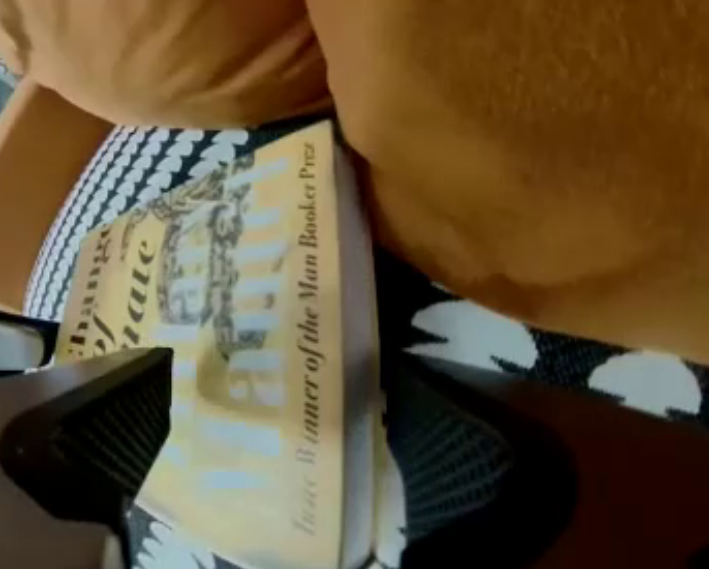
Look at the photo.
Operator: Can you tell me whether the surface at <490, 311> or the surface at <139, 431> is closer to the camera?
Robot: It's the surface at <139, 431>.
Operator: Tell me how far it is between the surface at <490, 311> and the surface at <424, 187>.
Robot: That's roughly 0.058 meters.
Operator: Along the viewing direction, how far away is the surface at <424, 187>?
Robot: 0.084 meters.
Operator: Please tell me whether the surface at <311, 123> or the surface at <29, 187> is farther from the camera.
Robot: I think the surface at <29, 187>.
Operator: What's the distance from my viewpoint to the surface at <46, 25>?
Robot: I'd say 0.070 meters.
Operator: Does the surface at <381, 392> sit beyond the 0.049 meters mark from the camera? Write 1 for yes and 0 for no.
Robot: 1
